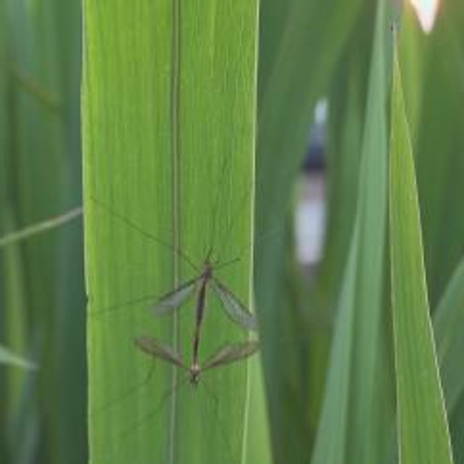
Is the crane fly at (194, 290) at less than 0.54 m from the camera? Yep
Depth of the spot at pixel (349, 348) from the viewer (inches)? 14.6 in
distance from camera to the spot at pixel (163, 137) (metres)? 0.310 m
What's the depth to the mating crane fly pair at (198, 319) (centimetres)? 32.2 cm
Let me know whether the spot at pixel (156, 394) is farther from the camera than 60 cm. Nope
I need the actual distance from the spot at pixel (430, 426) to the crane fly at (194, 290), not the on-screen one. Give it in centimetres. 4.9 cm
